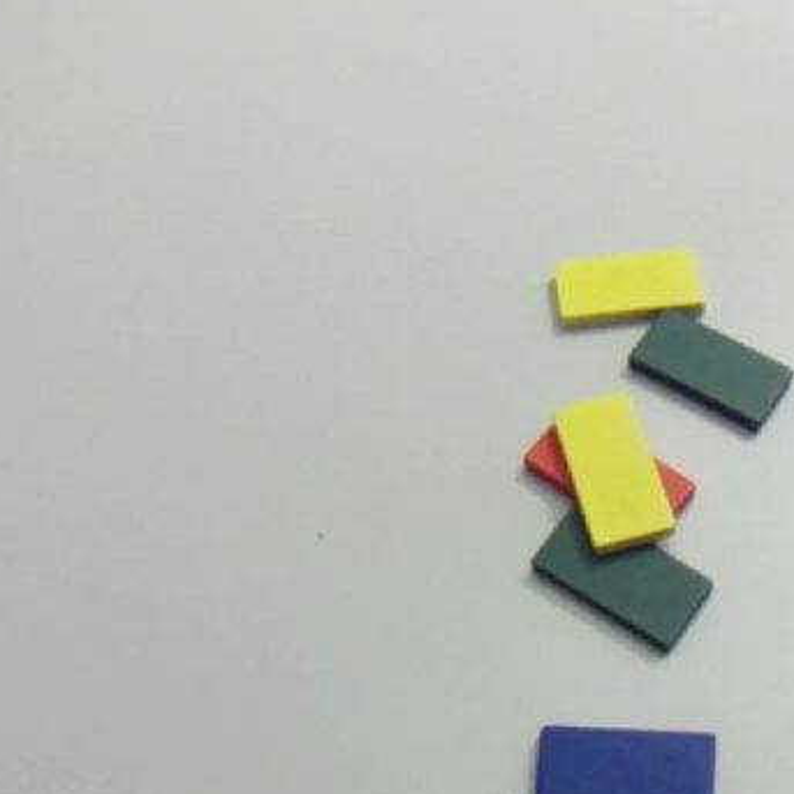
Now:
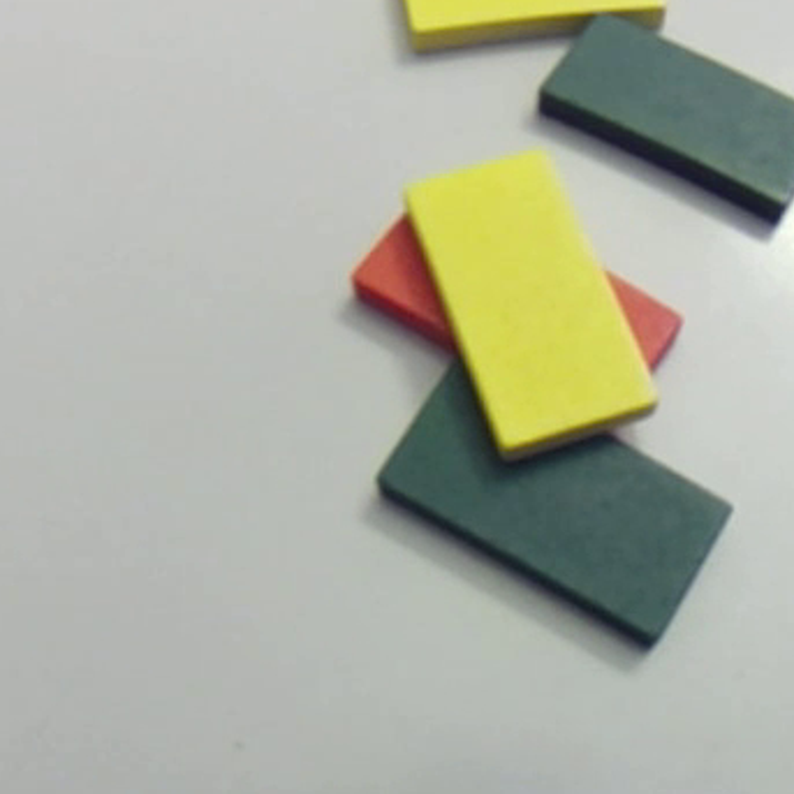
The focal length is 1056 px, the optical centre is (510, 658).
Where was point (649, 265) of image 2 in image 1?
[680, 455]
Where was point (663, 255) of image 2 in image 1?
[689, 450]
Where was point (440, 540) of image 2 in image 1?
[562, 593]
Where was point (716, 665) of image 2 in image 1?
[702, 663]
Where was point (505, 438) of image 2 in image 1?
[596, 544]
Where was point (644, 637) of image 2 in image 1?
[665, 647]
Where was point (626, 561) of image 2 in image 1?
[656, 608]
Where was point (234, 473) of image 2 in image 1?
[457, 556]
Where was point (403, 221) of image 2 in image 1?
[551, 428]
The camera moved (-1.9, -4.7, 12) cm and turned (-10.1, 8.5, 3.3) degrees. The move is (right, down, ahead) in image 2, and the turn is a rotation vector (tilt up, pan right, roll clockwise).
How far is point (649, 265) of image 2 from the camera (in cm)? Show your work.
In image 1: (680, 455)
Lens distortion: too large to triangulate
Depth ≈ 14.4 cm
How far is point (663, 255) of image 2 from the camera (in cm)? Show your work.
In image 1: (689, 450)
Lens distortion: too large to triangulate
Depth ≈ 14.4 cm
